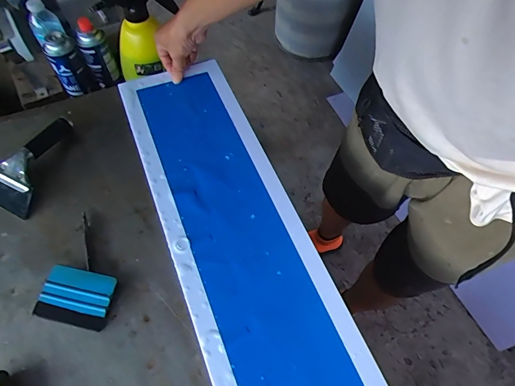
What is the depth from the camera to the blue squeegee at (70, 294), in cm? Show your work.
Edges: (42, 287), (110, 305)
True size across the line of sight ≈ 9.5 cm
Apparent size = √((110 - 42)² + (305 - 287)²) = 70 px
Focal length ≈ 360 px
Depth = focal length × true size / apparent size = 360 × 9.5 / 70 = 48.9 cm
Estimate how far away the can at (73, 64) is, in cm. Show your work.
Edges: (50, 32), (84, 94)
True size across the line of sight ≈ 16.1 cm
Apparent size = √((84 - 50)² + (94 - 32)²) = 71 px
Depth = focal length × true size / apparent size = 360 × 16.1 / 71 = 81.6 cm
